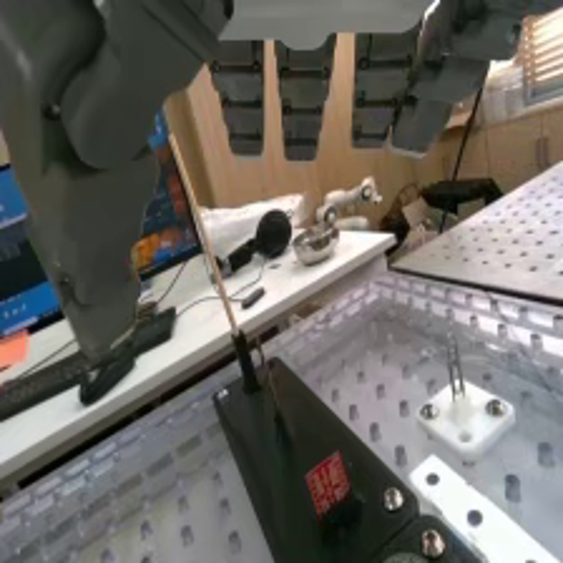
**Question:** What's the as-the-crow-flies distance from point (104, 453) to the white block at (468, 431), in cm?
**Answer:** Approx. 31.0 cm.

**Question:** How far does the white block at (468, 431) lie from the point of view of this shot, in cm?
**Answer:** Approx. 18.7 cm.

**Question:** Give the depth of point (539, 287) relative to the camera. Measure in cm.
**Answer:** Approx. 28.9 cm.

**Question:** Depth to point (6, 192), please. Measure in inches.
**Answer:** Approx. 34.4 in.

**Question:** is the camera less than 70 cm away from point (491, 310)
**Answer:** Yes.

